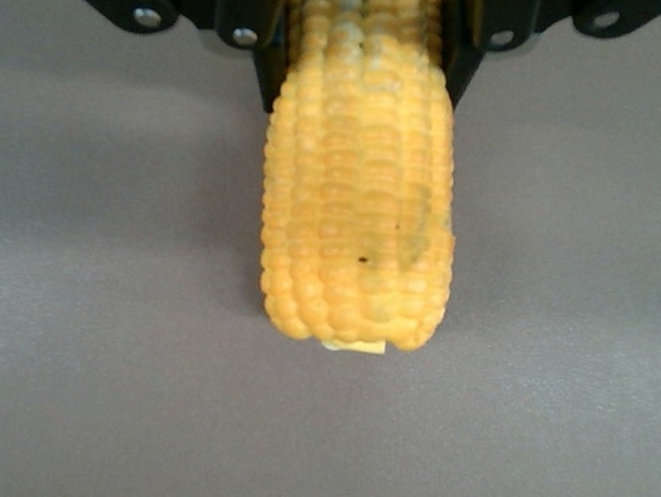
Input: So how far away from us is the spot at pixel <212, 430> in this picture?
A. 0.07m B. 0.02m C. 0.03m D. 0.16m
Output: D
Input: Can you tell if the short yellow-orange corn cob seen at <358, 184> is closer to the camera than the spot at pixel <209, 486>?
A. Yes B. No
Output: A
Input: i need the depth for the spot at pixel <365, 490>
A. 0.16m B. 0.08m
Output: A
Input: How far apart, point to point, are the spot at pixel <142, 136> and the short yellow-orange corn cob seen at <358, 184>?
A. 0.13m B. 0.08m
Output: B
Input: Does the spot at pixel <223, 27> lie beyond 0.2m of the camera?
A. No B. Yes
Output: A
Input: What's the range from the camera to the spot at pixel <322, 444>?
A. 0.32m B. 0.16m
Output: B
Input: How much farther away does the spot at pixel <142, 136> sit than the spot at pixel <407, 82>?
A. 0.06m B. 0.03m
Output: B
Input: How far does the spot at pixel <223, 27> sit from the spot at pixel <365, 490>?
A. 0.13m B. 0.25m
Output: A
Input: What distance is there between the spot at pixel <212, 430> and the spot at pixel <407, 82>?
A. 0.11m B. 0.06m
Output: A
